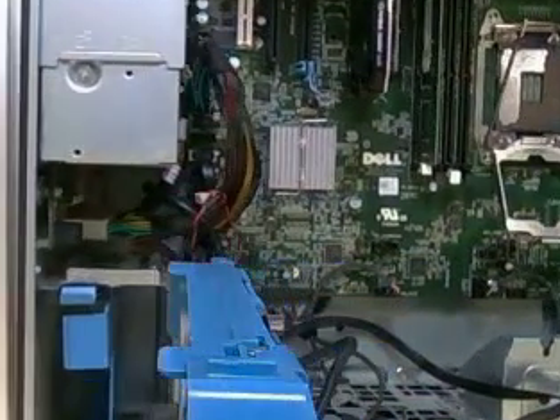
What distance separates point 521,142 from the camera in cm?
50.8

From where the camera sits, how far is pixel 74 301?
325 millimetres

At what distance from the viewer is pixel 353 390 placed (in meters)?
0.493

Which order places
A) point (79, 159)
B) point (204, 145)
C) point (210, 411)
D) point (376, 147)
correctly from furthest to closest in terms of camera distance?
point (376, 147), point (204, 145), point (79, 159), point (210, 411)

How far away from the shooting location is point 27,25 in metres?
0.313

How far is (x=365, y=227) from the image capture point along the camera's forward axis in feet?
1.633

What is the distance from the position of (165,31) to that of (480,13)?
265 mm

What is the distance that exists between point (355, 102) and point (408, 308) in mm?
149

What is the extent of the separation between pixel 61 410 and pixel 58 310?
92 mm

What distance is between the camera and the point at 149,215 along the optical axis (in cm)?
42.4

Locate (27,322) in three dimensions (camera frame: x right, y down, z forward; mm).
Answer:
(-115, 52, 310)

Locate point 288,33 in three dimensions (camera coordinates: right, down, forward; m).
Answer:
(0.005, -0.119, 0.484)

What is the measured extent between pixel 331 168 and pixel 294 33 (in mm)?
95

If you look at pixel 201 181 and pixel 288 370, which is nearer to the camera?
pixel 288 370

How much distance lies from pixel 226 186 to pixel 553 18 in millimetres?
265

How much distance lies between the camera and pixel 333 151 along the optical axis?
1.583 ft

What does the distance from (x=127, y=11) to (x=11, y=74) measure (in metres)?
0.192

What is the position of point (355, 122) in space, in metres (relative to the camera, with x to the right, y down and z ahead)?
(0.049, -0.059, 0.493)

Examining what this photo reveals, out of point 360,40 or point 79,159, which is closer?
point 79,159

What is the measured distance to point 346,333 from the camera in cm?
51.0

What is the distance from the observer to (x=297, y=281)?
19.23 inches

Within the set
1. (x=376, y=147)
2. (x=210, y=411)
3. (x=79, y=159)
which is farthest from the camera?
(x=376, y=147)

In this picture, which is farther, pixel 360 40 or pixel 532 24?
pixel 532 24
